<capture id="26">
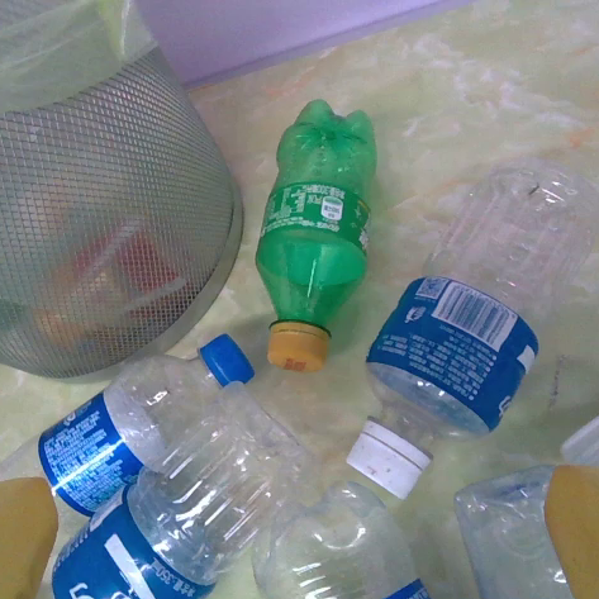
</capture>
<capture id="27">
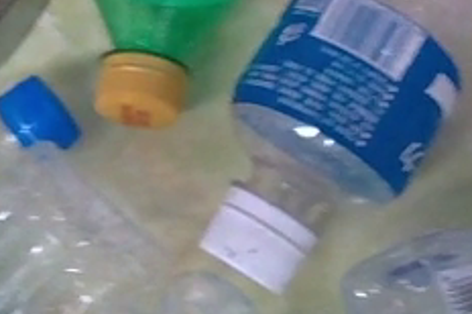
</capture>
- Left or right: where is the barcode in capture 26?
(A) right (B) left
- A
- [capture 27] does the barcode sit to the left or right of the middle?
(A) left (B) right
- B
